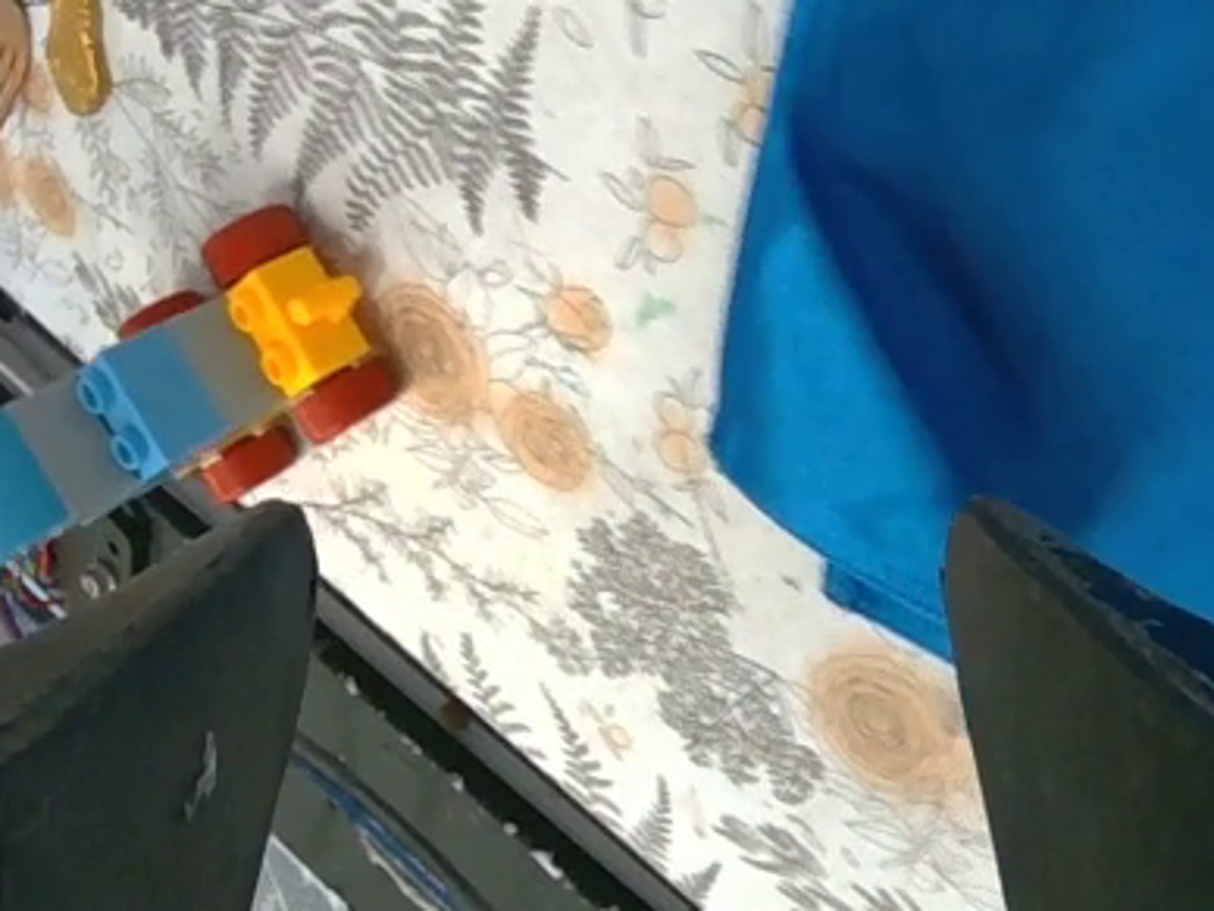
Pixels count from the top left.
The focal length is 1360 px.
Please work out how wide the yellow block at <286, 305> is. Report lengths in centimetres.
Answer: My estimate is 3.0 cm.
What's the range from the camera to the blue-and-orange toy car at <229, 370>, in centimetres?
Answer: Around 34.3 cm.
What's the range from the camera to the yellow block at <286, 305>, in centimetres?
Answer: I'd estimate 34.1 cm.
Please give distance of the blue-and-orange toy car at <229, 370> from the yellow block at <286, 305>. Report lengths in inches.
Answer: Roughly 0.9 in.
